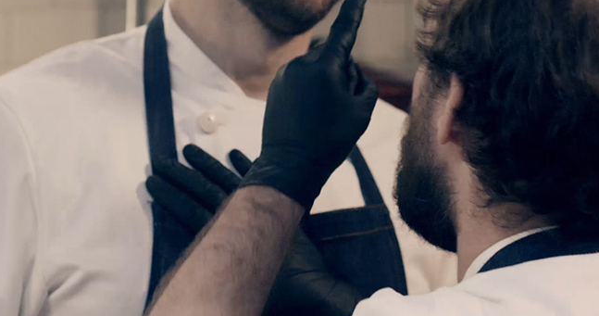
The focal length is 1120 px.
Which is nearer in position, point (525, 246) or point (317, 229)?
point (525, 246)

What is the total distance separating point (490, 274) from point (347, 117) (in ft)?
0.79

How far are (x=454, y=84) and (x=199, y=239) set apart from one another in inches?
10.9

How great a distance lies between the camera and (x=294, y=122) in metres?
1.08

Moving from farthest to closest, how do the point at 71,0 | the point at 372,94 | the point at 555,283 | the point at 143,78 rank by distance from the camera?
the point at 71,0
the point at 143,78
the point at 372,94
the point at 555,283

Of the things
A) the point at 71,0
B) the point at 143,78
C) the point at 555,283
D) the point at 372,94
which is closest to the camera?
the point at 555,283

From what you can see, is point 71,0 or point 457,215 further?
point 71,0

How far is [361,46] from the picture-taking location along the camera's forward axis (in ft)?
7.99

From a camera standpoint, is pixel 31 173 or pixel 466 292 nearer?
pixel 466 292

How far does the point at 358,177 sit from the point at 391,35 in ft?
3.39

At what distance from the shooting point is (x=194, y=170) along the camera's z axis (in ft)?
4.10

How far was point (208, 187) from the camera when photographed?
1.20 metres

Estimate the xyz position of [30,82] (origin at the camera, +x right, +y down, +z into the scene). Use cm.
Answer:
(-31, -9, 131)

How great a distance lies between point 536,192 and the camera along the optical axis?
0.95 metres

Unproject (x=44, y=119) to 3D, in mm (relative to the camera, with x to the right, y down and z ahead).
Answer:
(-290, -44, 1277)

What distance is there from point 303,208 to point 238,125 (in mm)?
338

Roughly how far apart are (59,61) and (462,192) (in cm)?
57

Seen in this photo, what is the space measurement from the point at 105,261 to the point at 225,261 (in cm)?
26

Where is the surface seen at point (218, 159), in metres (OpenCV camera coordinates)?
(-0.10, 0.00, 1.36)

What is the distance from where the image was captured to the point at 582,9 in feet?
3.02

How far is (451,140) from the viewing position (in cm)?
103

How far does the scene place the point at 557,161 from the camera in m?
0.95

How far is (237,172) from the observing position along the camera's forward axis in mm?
1318
